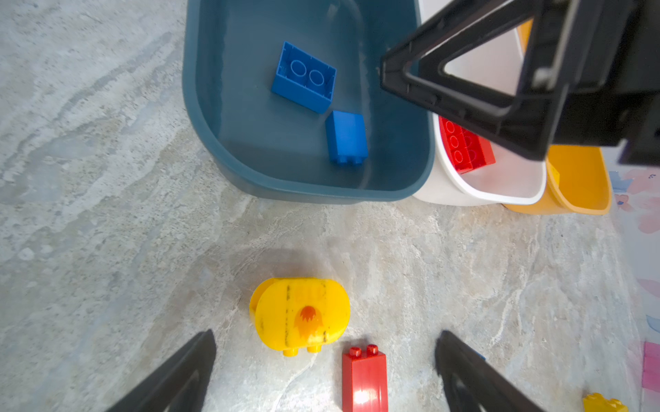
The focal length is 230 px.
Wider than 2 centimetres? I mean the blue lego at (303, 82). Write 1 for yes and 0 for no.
1
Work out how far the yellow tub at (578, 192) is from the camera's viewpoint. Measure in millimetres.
328 millimetres
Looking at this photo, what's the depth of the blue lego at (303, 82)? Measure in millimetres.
190 millimetres
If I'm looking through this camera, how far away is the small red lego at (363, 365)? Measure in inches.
6.8 inches
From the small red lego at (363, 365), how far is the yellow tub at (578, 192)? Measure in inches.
15.3 inches
